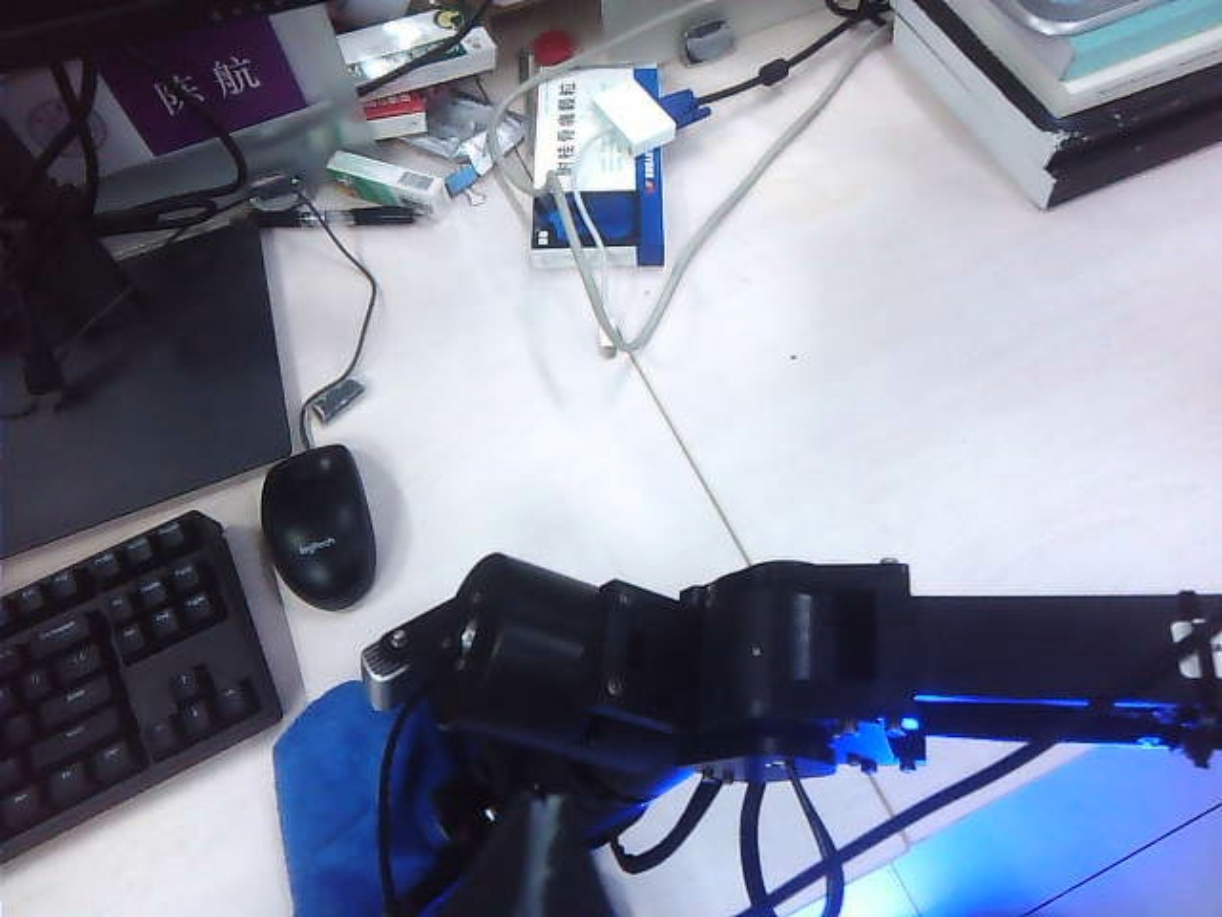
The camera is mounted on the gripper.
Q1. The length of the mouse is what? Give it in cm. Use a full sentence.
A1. The span of the mouse along its longest direction is 10.6cm.

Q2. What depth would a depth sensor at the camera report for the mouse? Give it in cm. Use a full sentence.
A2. The camera is separated from the mouse by 51.6cm.

